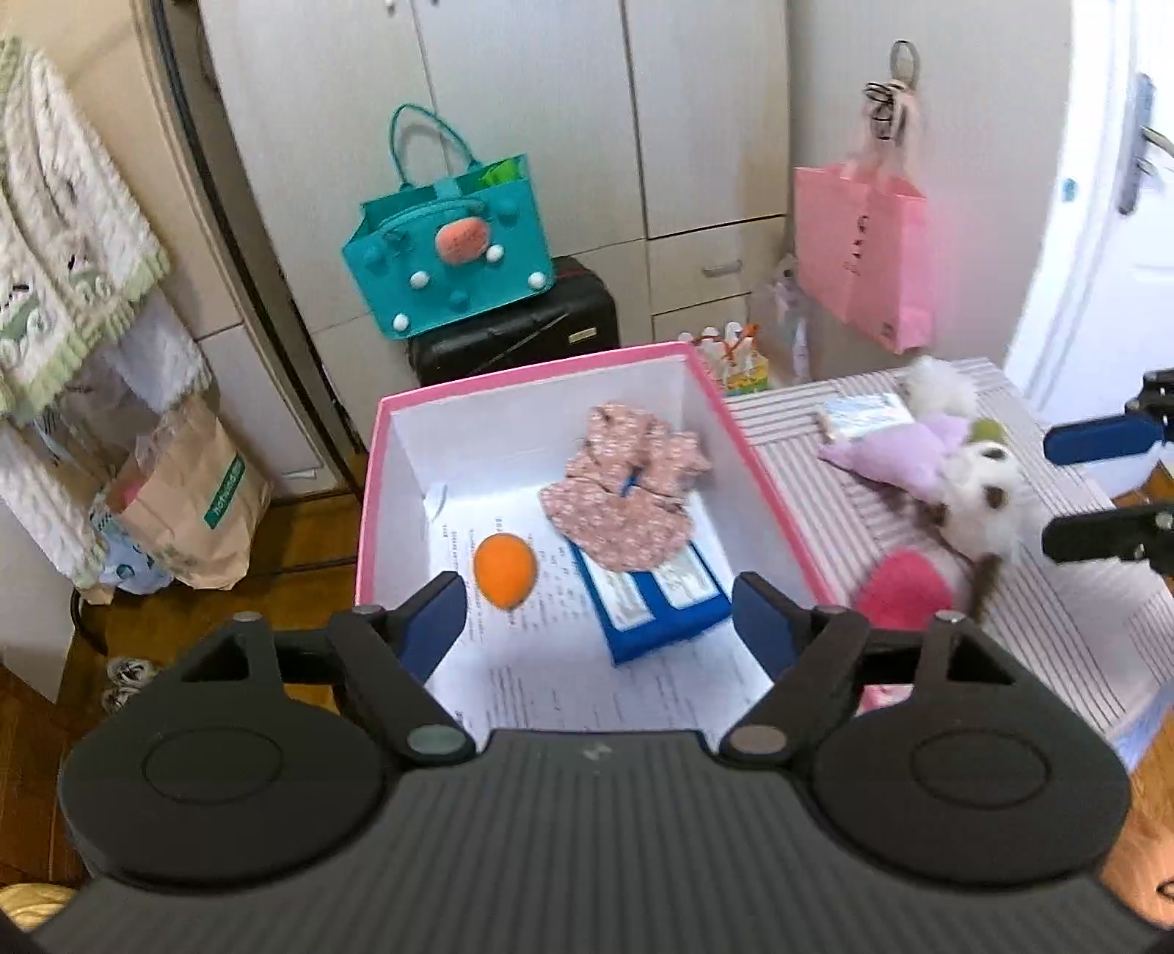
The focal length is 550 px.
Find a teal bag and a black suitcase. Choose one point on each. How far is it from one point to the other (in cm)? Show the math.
Teal bag: at (450, 249), depth ≈ 73.6 cm
Black suitcase: at (572, 319), depth ≈ 88.5 cm
Offset in the image plane ≈ 18.8 cm
Depth offset = 88.5 - 73.6 = 14.9 cm
Straight-line distance = sqrt(offset in the image plane^2 + depth offset^2) = sqrt(18.8^2 + 14.9^2) = 24.0 cm
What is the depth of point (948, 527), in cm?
31.6
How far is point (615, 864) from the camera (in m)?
0.04
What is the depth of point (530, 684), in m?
0.30
